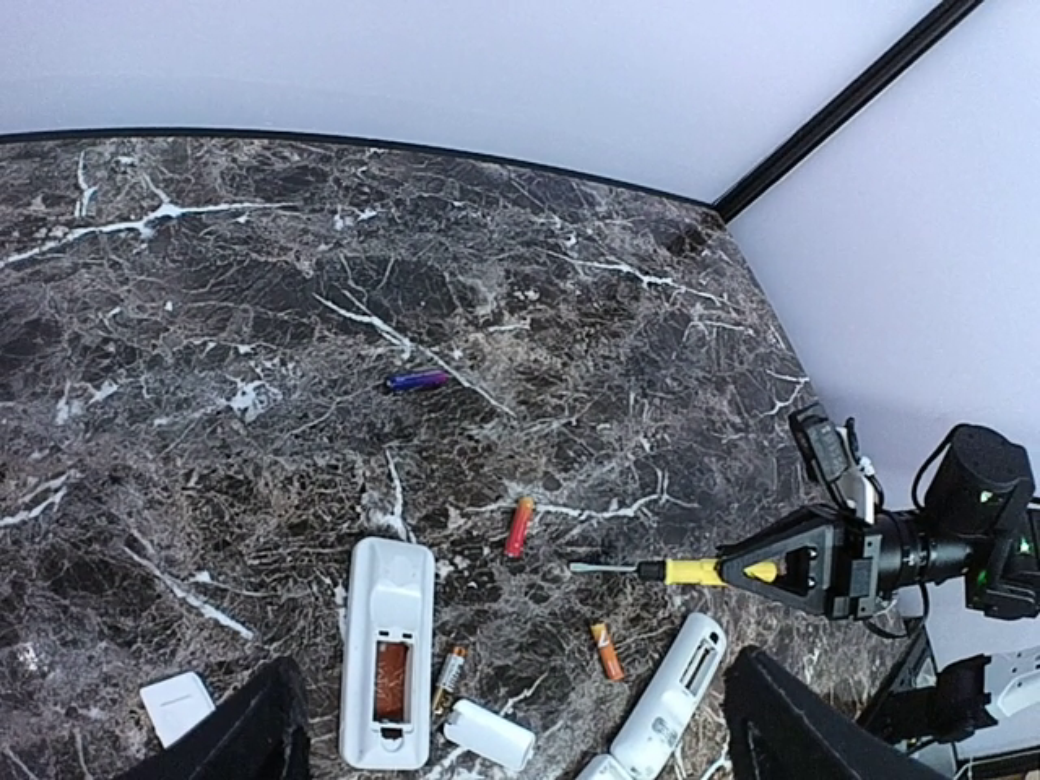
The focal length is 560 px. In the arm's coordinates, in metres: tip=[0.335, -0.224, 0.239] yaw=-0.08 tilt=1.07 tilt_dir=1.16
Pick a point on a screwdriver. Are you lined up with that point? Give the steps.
Screwdriver: at (673, 572)
Going straight down, the gripper lands at: (301, 686)
Gap right in the picture: about 0.225 m
Gap up in the picture: about 0.080 m
Picture right, in the arm's axes = (cos(yaw), sin(yaw)) = (cos(-0.08), sin(-0.08)) = (0.997, -0.080)
Picture up, in the arm's axes = (-sin(yaw), cos(yaw)) = (0.080, 0.997)
Move = gap right * picture right + gap up * picture up = 0.225 * (0.997, -0.080) + 0.080 * (0.080, 0.997) = (0.231, 0.062) m
Goal = tip + move = (0.335, -0.224) + (0.231, 0.062) = (0.566, -0.162) m
Length of the move = sqrt(0.231^2 + 0.062^2) = 0.239 m
Lined up (within 0.02 m)? 0.239 >= 0.02, so no
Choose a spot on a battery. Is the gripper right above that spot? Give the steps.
Battery: at (602, 634)
Going straight down, the gripper lands at: (301, 686)
Gap right in the picture: about 0.198 m
Gap up in the picture: about 0.044 m
Picture right, in the arm's axes = (cos(yaw), sin(yaw)) = (cos(-0.08), sin(-0.08)) = (0.997, -0.080)
Picture up, in the arm's axes = (-sin(yaw), cos(yaw)) = (0.080, 0.997)
Move = gap right * picture right + gap up * picture up = 0.198 * (0.997, -0.080) + 0.044 * (0.080, 0.997) = (0.201, 0.028) m
Goal = tip + move = (0.335, -0.224) + (0.201, 0.028) = (0.536, -0.196) m
Length of the move = sqrt(0.201^2 + 0.028^2) = 0.203 m
Lined up (within 0.02 m)? 0.203 >= 0.02, so no
